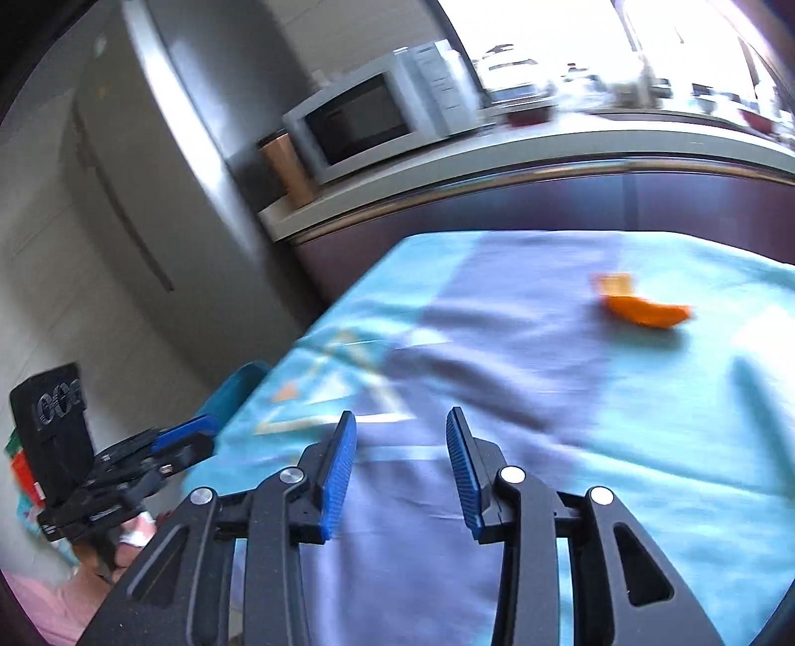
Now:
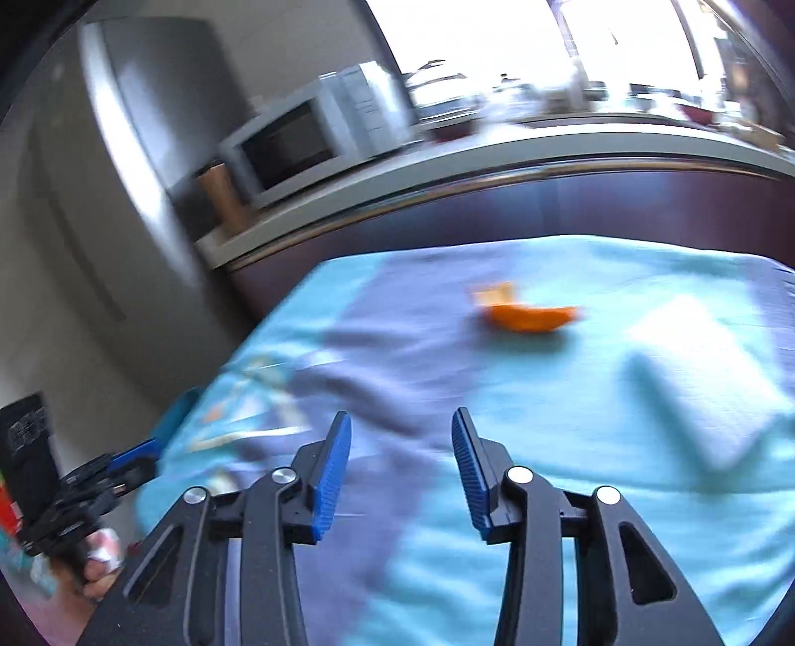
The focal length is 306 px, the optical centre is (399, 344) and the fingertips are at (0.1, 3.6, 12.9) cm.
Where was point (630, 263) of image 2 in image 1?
[724, 268]
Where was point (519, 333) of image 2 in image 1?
[639, 327]
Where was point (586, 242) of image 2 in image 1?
[682, 241]
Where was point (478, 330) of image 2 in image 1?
[598, 320]
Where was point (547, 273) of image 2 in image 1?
[652, 268]
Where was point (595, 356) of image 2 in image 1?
[707, 357]
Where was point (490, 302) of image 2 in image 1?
[609, 292]
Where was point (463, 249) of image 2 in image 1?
[564, 235]
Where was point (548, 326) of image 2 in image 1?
[667, 323]
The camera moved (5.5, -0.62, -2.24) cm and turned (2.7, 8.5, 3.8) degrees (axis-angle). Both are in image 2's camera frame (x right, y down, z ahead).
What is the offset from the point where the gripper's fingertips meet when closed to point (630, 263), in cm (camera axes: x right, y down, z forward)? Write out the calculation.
Match in image 1: (724, 268)
Lens distortion: too large to triangulate
Depth ~ 22.0 cm
Right of the camera ~ 21.7 cm
Down from the camera ~ -7.7 cm
Offset = (right, down, depth) - fingertips = (21.7, -7.7, 22.0) - (0.1, 3.6, 12.9) = (21.6, -11.3, 9.1) cm
Would closing now pinch that exact spot? no
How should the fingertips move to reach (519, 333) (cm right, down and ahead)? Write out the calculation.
Match in image 1: (639, 327)
Lens distortion: too large to triangulate
Depth ~ 22.5 cm
Right of the camera ~ 9.3 cm
Down from the camera ~ -0.9 cm
Offset = (right, down, depth) - fingertips = (9.3, -0.9, 22.5) - (0.1, 3.6, 12.9) = (9.2, -4.5, 9.6) cm
Would closing now pinch that exact spot? no
